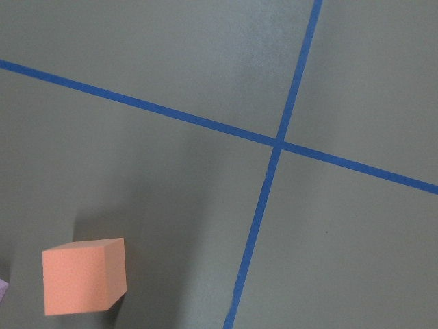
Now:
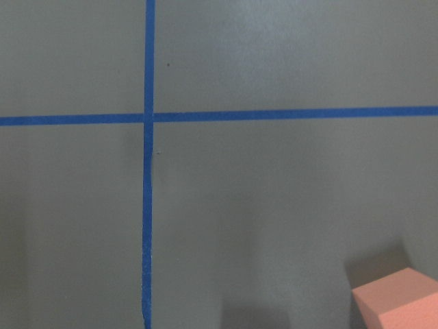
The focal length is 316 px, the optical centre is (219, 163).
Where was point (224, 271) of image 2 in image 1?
out of view
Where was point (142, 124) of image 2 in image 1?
out of view
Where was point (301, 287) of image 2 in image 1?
[38, 224]
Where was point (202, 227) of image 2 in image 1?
out of view
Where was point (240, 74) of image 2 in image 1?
[52, 38]
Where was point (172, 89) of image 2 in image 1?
out of view
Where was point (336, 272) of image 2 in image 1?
[70, 220]
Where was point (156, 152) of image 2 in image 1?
out of view
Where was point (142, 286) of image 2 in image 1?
out of view
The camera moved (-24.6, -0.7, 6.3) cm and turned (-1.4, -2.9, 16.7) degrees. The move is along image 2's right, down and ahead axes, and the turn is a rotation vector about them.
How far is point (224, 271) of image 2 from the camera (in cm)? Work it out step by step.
In image 1: out of view, so can't triangulate
Depth by eye ≈ 32.1 cm
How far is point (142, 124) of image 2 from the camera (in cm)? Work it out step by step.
In image 1: out of view, so can't triangulate
Depth by eye ≈ 33.7 cm
